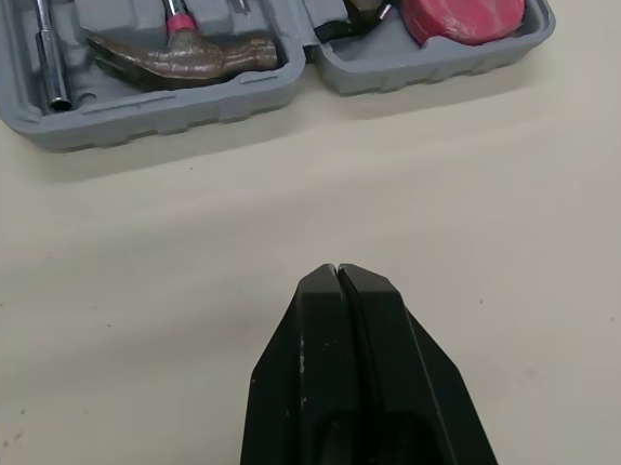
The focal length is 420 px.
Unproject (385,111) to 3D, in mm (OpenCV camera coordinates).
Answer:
(36, -57, 202)

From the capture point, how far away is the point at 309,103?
19.8 centimetres

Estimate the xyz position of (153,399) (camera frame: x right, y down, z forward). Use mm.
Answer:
(-58, 62, 153)

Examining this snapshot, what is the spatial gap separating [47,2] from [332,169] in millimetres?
139

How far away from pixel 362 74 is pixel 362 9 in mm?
36

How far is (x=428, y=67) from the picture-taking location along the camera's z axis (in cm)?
19.1

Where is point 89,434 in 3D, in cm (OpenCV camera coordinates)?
(-7.9, 7.2, 14.7)

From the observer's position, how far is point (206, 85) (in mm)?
173

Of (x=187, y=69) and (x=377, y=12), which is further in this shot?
(x=377, y=12)

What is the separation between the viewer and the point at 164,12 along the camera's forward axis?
182 mm

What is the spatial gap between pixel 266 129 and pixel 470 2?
0.368 feet

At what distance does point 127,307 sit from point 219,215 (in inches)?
2.00

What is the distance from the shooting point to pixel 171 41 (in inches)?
6.80

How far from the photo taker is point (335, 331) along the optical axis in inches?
2.64

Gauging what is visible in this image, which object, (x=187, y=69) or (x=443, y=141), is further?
(x=443, y=141)

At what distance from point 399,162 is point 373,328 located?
140mm

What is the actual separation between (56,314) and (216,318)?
6.0 centimetres

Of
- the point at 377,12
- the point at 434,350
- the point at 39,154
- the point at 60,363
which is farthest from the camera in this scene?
the point at 377,12

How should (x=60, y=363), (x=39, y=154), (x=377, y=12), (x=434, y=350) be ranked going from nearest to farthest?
1. (x=434, y=350)
2. (x=60, y=363)
3. (x=39, y=154)
4. (x=377, y=12)

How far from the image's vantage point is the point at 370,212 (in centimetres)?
18.7

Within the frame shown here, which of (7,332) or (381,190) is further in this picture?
(381,190)

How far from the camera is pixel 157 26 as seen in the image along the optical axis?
0.580 ft

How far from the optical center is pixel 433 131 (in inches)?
7.99
